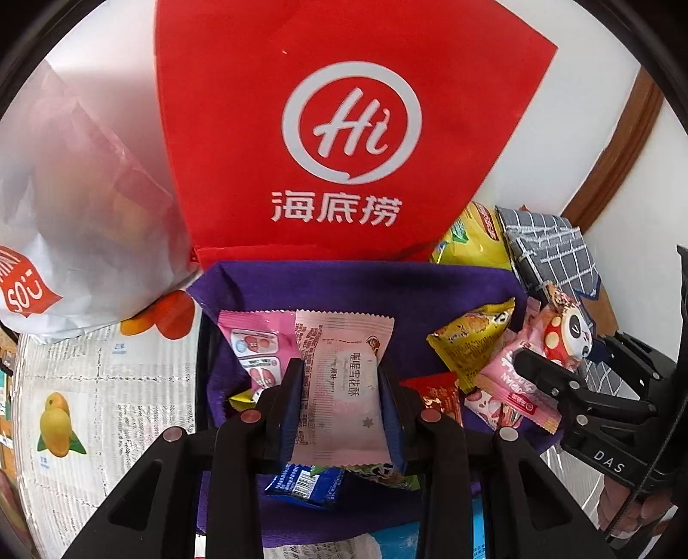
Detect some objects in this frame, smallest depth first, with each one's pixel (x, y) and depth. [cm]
- blue snack packet: [308, 486]; 13.9 cm
- yellow snack packet: [241, 402]; 14.9 cm
- red snack packet: [439, 392]; 18.8 cm
- yellow snack packet: [465, 345]; 20.0 cm
- purple fabric storage bin: [422, 298]; 25.2 cm
- yellow chip bag: [475, 238]; 27.5 cm

